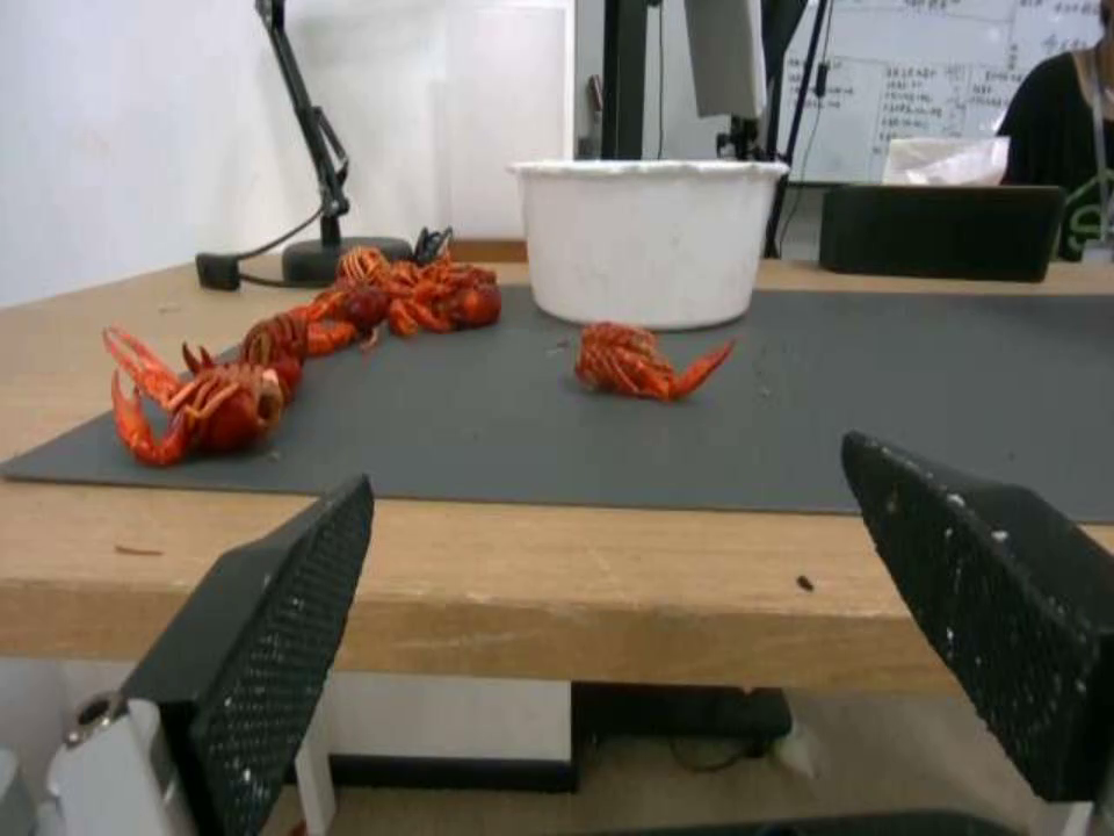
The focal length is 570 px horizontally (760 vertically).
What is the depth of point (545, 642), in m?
0.17
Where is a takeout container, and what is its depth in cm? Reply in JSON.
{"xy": [651, 245], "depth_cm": 39.0}
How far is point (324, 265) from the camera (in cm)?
58.7
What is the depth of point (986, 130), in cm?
226.2
